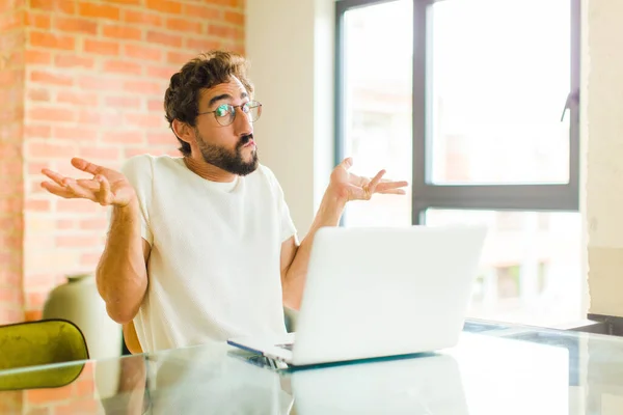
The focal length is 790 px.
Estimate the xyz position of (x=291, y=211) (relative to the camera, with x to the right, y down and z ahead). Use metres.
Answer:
(-0.10, 0.02, 3.84)

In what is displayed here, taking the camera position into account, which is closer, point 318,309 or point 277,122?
point 318,309

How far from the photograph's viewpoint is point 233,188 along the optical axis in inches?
86.1

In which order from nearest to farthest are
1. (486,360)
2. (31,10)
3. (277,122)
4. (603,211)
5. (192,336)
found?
1. (486,360)
2. (192,336)
3. (603,211)
4. (31,10)
5. (277,122)

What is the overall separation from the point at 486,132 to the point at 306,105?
91 centimetres

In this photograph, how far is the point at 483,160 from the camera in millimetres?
3330

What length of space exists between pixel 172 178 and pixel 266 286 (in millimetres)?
377

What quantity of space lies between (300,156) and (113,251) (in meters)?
2.02

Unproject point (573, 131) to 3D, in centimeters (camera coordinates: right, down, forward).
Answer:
(97, -28, 291)

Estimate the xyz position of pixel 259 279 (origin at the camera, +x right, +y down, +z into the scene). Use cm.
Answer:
(-14, 19, 208)

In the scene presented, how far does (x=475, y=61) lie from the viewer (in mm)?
3342

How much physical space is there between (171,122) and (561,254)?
65.5 inches

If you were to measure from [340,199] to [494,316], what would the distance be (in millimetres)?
1440

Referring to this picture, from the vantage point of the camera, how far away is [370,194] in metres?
2.11

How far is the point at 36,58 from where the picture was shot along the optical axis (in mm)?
3346

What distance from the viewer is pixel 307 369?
129 cm

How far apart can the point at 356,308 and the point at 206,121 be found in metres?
1.03

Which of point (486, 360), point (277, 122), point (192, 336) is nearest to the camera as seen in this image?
point (486, 360)

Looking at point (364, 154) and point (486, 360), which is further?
point (364, 154)

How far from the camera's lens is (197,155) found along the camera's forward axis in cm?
219

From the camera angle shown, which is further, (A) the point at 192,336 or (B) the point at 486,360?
(A) the point at 192,336

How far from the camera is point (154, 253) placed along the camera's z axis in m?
2.03

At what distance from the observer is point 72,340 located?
1.72 meters
